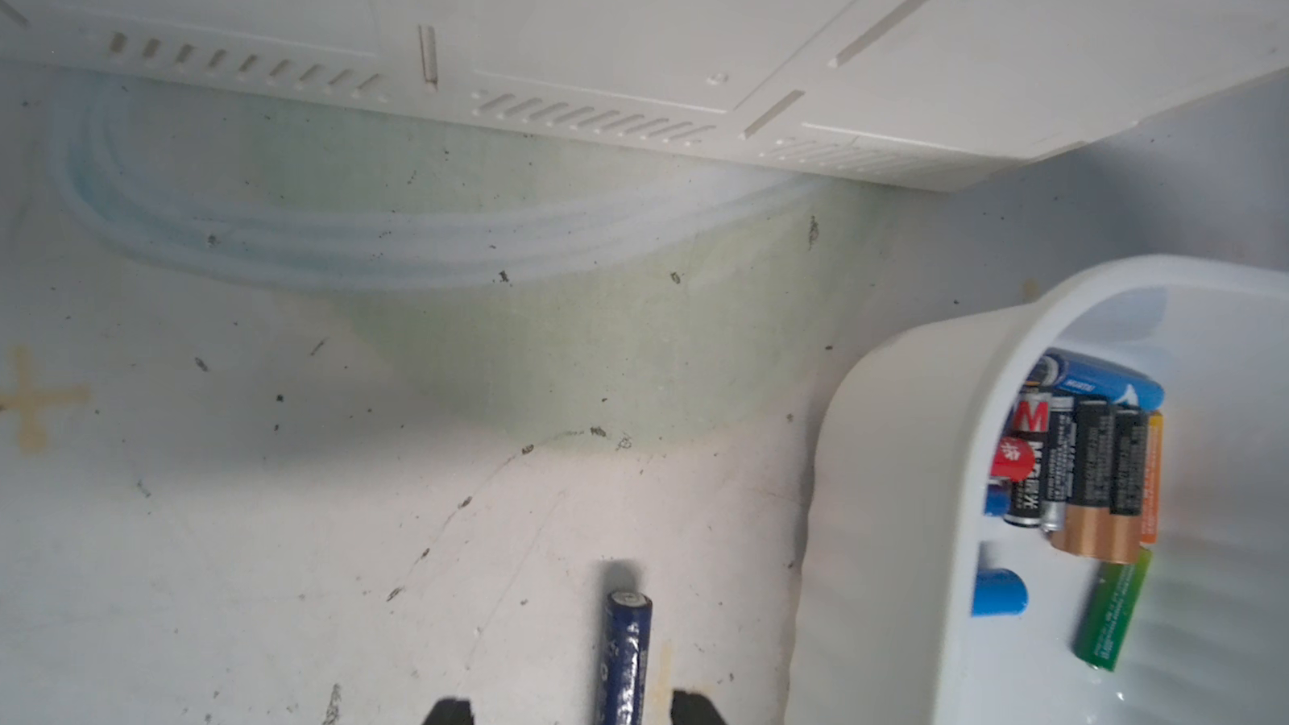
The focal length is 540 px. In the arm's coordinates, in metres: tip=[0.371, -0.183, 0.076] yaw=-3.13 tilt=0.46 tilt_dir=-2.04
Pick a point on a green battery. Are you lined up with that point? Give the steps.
Green battery: at (1100, 636)
Where the gripper would land: (524, 563)
Offset right in the picture: about 0.200 m
Offset up in the picture: about -0.036 m
Picture right, in the arm's axes = (cos(yaw), sin(yaw)) = (cos(-3.13), sin(-3.13)) = (-1.000, -0.012)
Picture up, in the arm's axes = (-sin(yaw), cos(yaw)) = (0.012, -1.000)
Move = offset right * picture right + offset up * picture up = 0.200 * (-1.000, -0.012) + (-0.036) * (0.012, -1.000) = (-0.200, 0.034) m
New position = tip + move = (0.371, -0.183) + (-0.200, 0.034) = (0.171, -0.149) m
Distance to move = sqrt((-0.200)^2 + 0.034^2) = 0.203 m
Lined up (within 0.02 m)? 0.203 >= 0.02, so no
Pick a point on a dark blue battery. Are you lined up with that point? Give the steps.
Dark blue battery: at (627, 606)
Where the gripper would land: (524, 563)
Offset right in the picture: about 0.027 m
Offset up in the picture: about -0.010 m
Picture right, in the arm's axes = (cos(yaw), sin(yaw)) = (cos(-3.13), sin(-3.13)) = (-1.000, -0.012)
Picture up, in the arm's axes = (-sin(yaw), cos(yaw)) = (0.012, -1.000)
Move = offset right * picture right + offset up * picture up = 0.027 * (-1.000, -0.012) + (-0.010) * (0.012, -1.000) = (-0.027, 0.010) m
New position = tip + move = (0.371, -0.183) + (-0.027, 0.010) = (0.344, -0.173) m
Distance to move = sqrt((-0.027)^2 + 0.010^2) = 0.029 m
Lined up (within 0.02 m)? 0.029 >= 0.02, so no
